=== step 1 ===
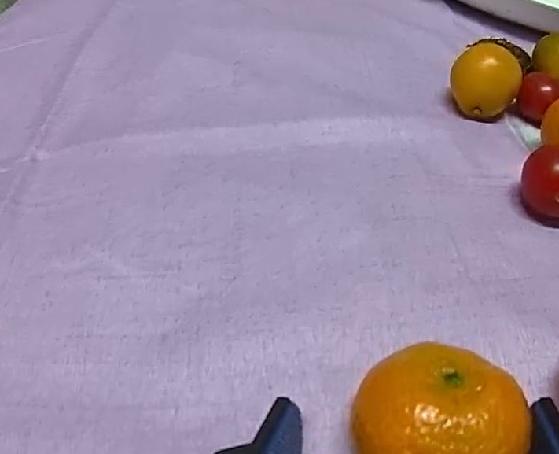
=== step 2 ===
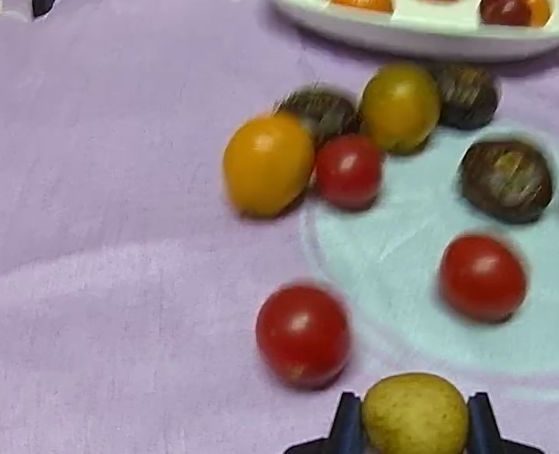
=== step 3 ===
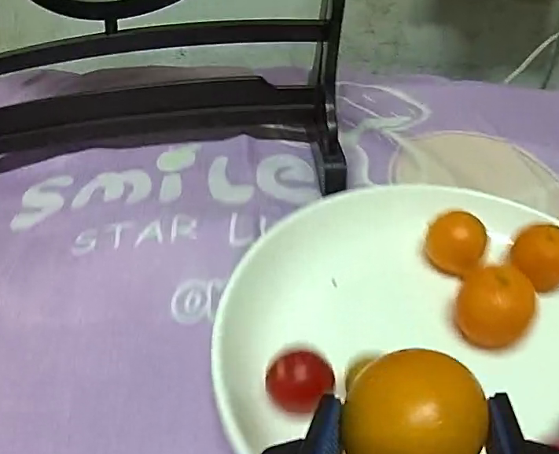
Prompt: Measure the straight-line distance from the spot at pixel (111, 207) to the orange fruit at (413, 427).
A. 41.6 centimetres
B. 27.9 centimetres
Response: B

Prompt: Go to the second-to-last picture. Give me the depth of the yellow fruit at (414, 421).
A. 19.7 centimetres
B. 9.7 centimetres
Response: B

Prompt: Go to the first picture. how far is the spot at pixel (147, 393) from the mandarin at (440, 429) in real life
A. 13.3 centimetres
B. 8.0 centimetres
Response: B

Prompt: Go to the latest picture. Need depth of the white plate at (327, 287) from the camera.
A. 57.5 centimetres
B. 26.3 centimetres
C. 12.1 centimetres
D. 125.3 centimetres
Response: B

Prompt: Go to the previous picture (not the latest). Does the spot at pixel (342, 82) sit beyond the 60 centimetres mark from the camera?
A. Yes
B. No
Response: B

